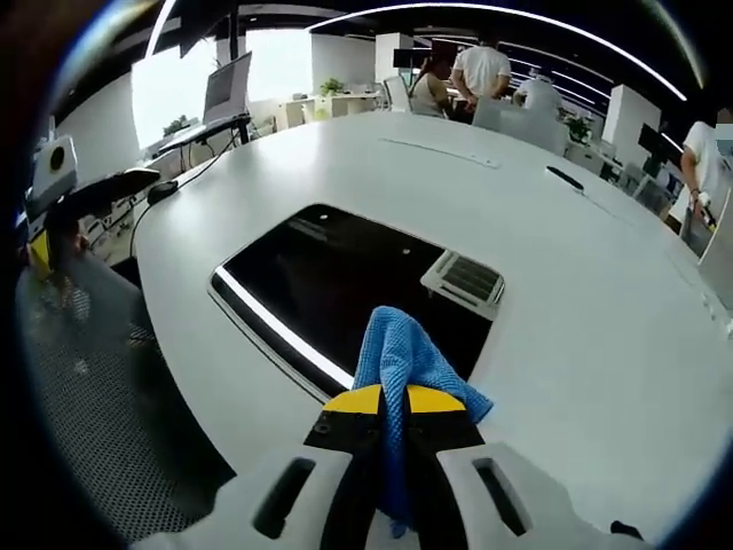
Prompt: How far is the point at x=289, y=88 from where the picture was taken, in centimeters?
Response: ~359.9 cm.

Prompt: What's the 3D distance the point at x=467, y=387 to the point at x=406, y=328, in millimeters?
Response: ~47 mm.

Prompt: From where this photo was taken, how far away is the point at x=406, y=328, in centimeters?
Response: ~13.1 cm.

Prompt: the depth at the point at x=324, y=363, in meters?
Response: ~0.137 m.

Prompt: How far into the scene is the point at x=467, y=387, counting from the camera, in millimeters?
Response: ~104 mm.

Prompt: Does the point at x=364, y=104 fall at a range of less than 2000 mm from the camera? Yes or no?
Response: No.

